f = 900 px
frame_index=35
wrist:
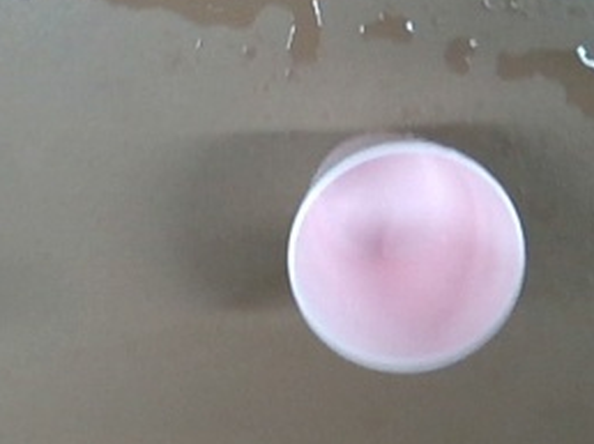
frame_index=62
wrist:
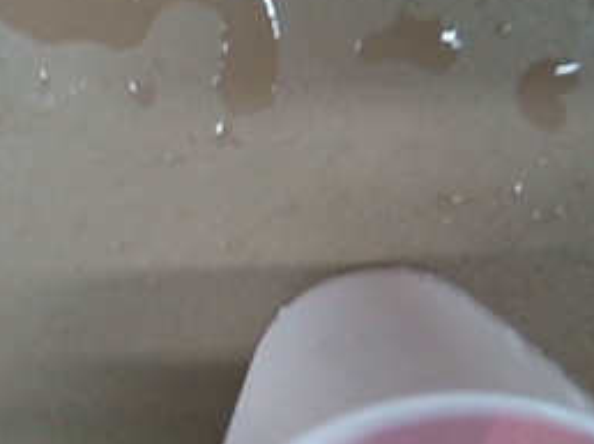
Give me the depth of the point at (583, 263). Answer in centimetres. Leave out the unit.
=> 20
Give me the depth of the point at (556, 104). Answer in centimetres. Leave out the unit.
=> 19
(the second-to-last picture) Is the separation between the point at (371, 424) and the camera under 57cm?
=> Yes
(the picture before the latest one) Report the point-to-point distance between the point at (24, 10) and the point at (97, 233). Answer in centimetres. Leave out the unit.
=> 9
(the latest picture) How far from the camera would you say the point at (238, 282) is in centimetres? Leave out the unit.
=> 19
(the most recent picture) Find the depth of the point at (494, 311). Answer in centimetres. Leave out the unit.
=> 20
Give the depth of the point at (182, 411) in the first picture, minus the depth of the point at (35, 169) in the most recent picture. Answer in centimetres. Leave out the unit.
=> 21
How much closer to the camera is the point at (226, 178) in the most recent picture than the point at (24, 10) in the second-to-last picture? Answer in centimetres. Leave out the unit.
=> 16
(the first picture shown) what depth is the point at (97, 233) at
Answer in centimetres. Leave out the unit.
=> 37
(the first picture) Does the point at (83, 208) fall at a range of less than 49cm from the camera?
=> Yes
